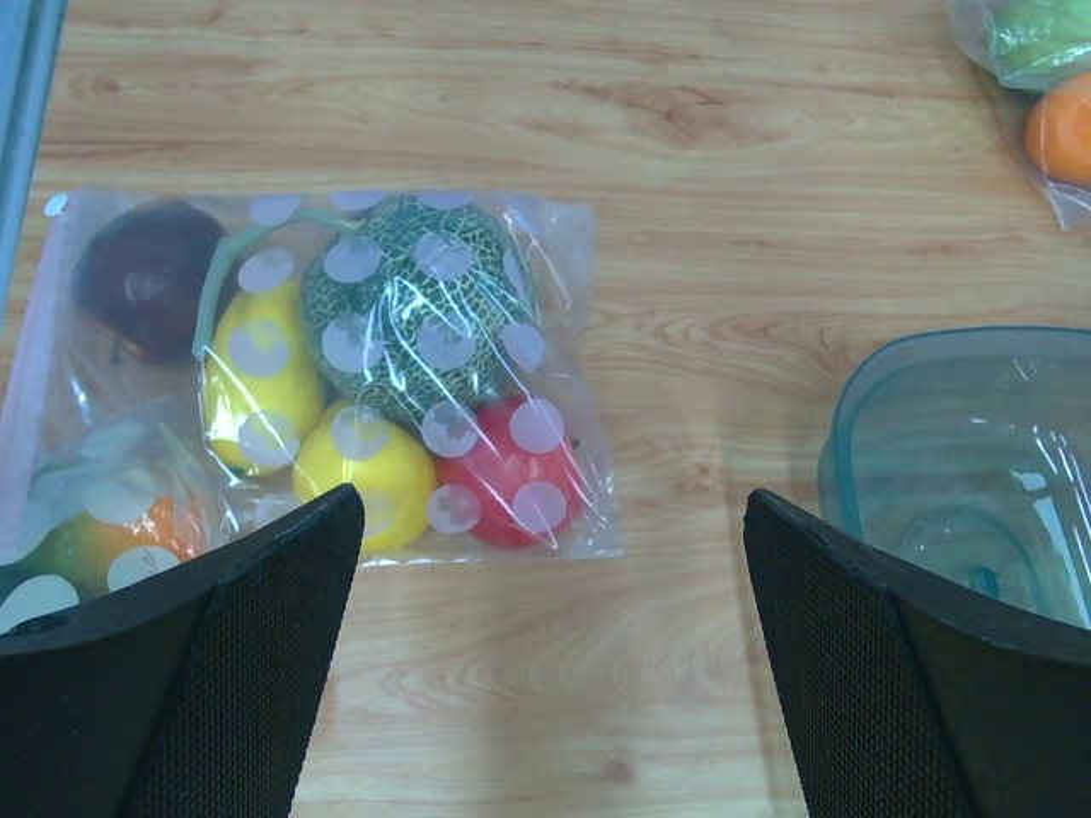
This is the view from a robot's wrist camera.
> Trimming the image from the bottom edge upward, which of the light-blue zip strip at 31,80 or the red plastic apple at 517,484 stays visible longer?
The light-blue zip strip.
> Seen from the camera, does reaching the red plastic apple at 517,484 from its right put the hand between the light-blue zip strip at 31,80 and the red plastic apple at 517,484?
No.
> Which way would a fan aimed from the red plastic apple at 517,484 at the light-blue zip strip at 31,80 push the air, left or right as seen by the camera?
Left.
